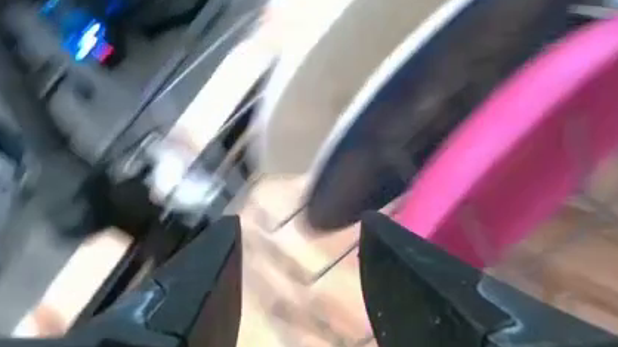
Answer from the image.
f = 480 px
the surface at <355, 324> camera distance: 41.3 cm.
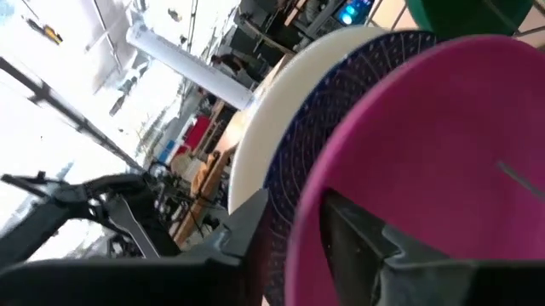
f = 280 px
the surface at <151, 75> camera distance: 427.3 cm.
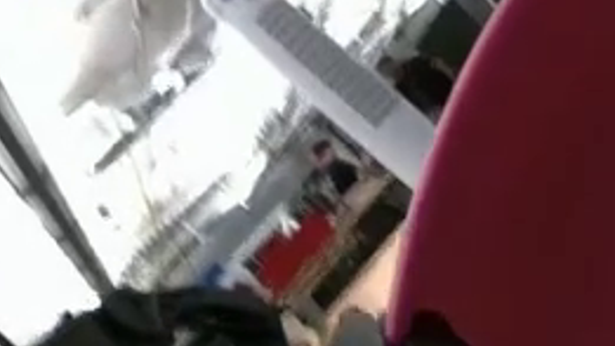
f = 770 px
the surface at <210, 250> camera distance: 459.9 cm.
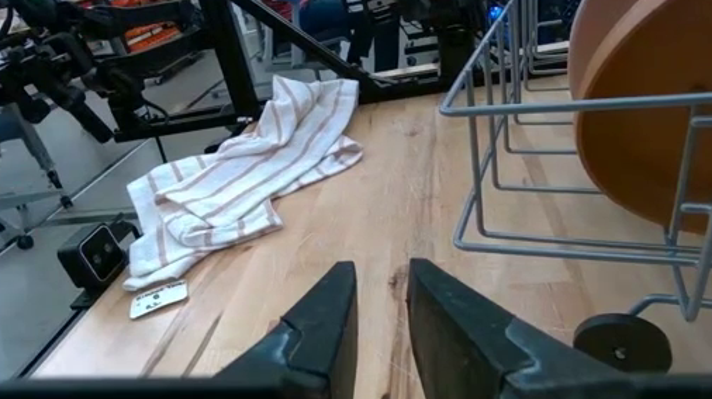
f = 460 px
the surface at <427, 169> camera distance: 51.8 cm.
